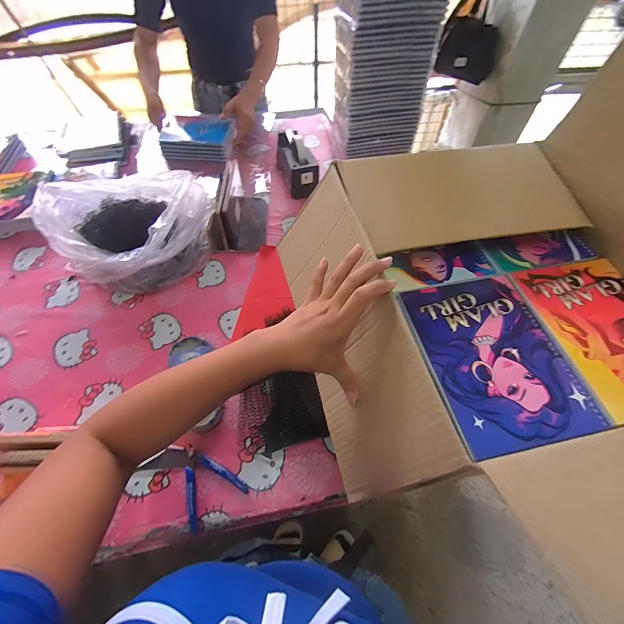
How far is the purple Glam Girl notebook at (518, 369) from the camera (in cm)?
35.2
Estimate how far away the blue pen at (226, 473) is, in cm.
49.2
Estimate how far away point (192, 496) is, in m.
0.466
